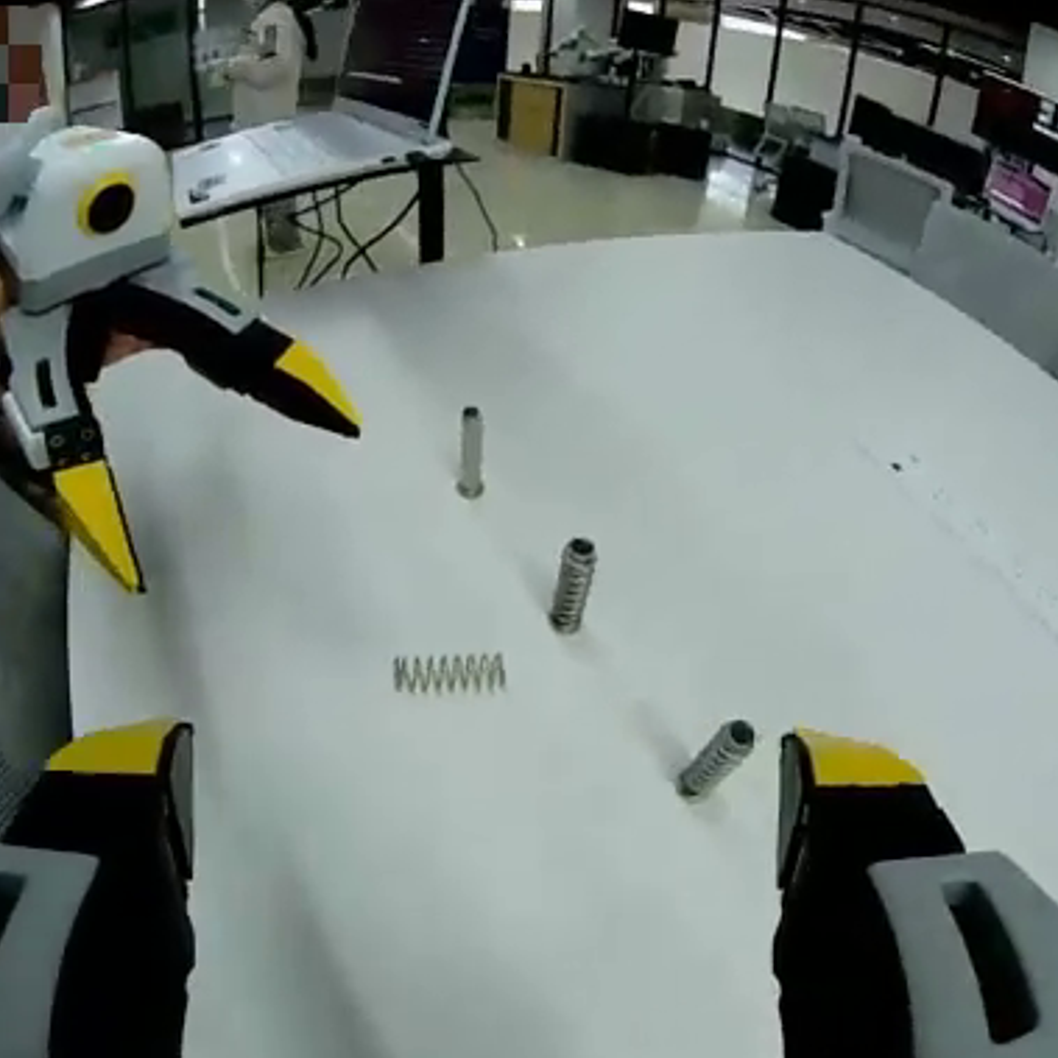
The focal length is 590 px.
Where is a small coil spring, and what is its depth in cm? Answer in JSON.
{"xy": [417, 676], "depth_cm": 26.7}
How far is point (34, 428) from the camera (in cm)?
16.7
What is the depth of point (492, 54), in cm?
495.0
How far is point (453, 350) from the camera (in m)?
0.493
